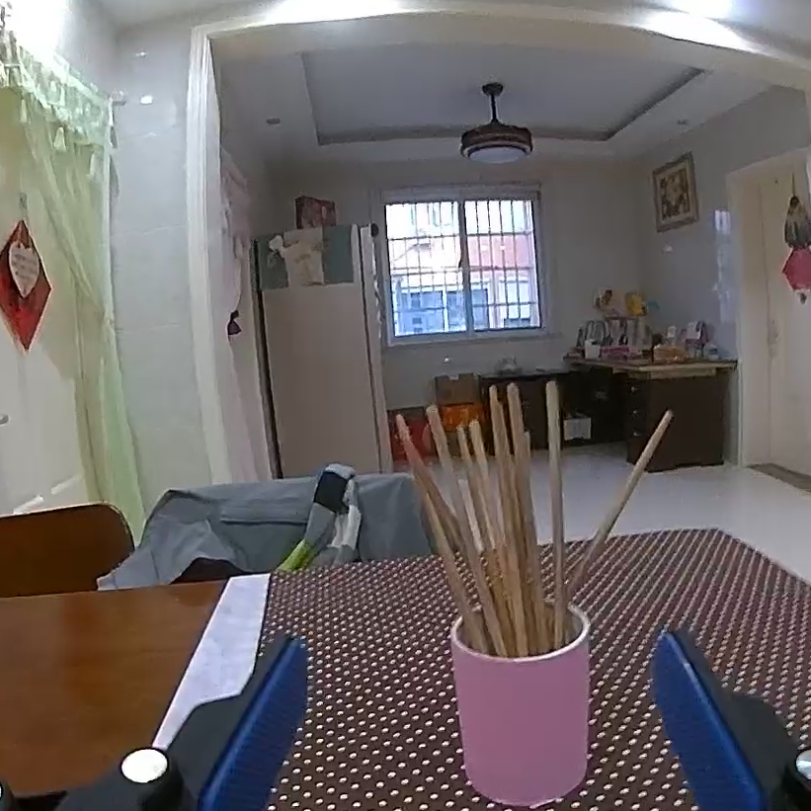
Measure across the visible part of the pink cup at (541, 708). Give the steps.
Physical span ≈ 7.7 cm
Edges: (459, 716), (588, 704)
Span in pixels = √((588 − 459)² + (716 − 704)²) = 130 px
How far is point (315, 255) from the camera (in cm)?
354.3
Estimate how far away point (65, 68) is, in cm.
131.0
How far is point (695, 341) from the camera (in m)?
4.18
